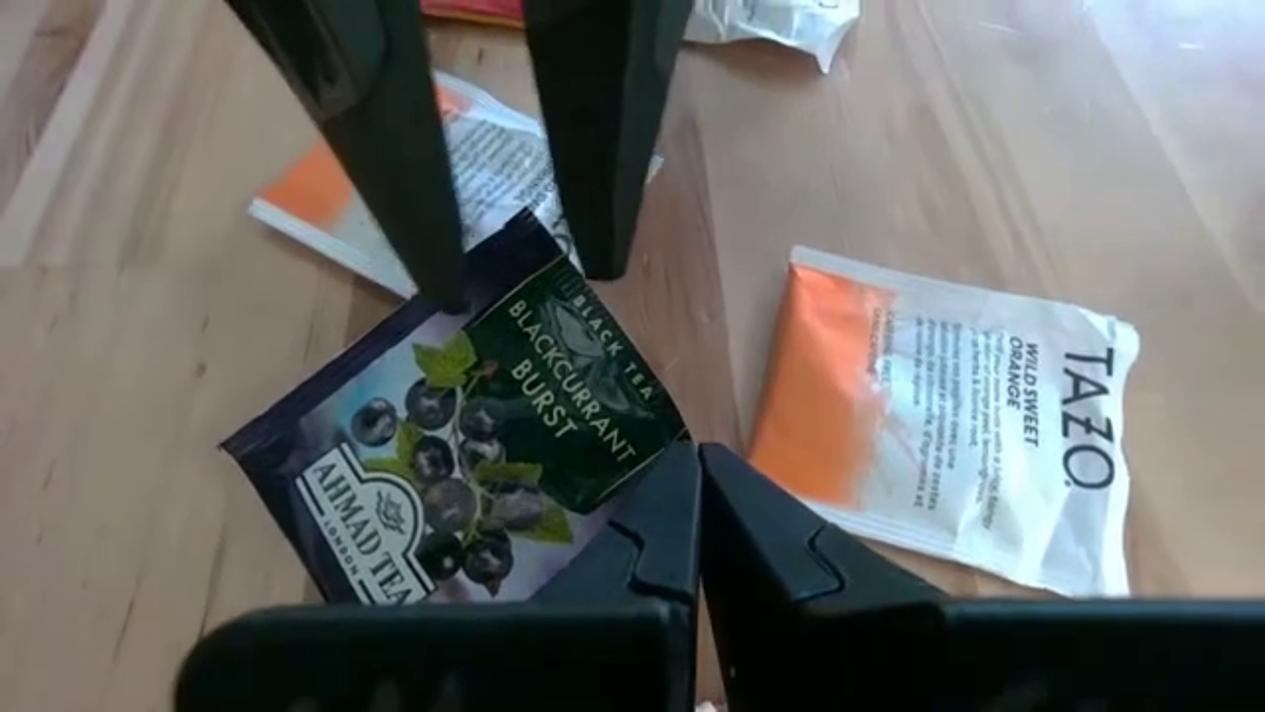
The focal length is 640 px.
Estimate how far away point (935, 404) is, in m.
0.137
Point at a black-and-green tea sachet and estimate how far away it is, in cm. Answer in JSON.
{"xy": [441, 463], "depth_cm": 11.4}
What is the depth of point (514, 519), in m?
0.111
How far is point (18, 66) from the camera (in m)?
0.176
